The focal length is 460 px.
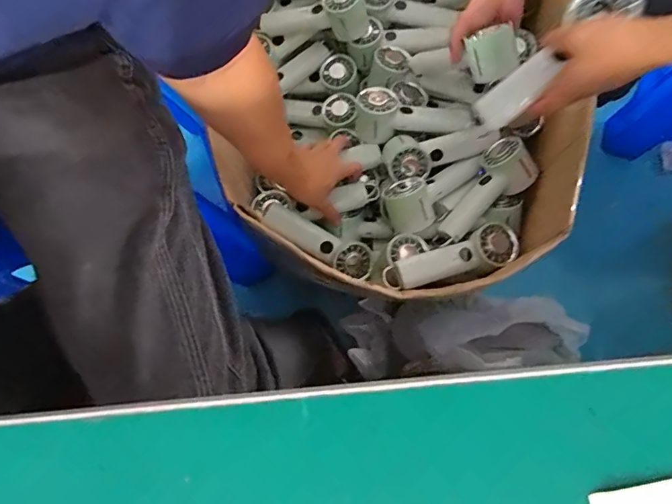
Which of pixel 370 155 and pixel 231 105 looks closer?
pixel 231 105

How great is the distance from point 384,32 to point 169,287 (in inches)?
22.96

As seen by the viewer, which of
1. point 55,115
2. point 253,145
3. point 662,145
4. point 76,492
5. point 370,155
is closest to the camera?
point 55,115

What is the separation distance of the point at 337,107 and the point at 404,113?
0.129 meters

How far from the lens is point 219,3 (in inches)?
11.70

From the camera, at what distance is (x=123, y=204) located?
0.370 m

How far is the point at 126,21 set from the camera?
29.7 centimetres

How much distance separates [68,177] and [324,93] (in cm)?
52.8

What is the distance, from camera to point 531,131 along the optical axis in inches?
27.08

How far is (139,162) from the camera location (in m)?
0.369

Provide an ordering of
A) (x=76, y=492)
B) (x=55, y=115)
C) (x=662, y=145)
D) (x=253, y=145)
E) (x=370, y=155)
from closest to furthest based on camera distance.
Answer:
1. (x=55, y=115)
2. (x=76, y=492)
3. (x=253, y=145)
4. (x=370, y=155)
5. (x=662, y=145)

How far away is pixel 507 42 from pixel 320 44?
12.99 inches

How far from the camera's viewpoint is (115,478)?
16.39 inches

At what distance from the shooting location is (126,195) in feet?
1.212

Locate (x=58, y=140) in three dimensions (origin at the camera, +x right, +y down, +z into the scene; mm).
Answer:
(-204, -82, 353)

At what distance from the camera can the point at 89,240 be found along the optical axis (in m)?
0.366

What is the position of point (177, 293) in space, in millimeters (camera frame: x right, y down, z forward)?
(-133, 35, 399)

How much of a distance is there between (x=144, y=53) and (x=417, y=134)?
1.530 ft

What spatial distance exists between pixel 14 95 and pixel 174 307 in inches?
7.57

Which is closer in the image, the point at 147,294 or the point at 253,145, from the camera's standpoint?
the point at 147,294

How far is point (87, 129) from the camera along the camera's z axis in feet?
1.166

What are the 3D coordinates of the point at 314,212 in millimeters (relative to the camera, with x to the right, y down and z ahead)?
(-31, -60, 708)

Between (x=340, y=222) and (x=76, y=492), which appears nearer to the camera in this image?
(x=76, y=492)
